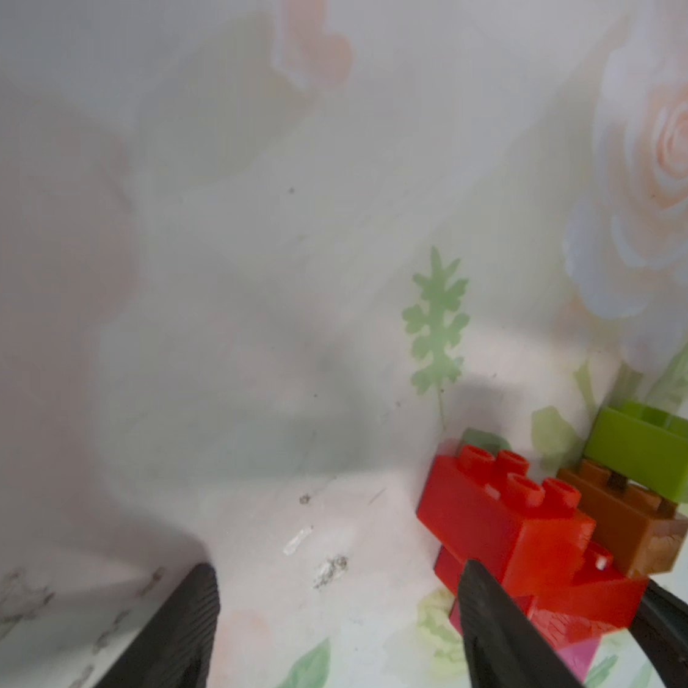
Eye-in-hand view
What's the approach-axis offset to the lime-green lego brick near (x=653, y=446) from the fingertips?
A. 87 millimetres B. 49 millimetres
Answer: B
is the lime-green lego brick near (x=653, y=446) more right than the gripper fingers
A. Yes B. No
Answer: A
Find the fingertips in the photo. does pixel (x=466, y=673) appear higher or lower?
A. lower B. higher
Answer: A
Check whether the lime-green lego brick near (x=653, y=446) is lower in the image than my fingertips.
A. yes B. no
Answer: B
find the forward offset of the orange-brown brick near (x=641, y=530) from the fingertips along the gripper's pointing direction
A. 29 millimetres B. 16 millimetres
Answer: A
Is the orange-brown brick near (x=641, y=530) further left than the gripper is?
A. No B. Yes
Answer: A
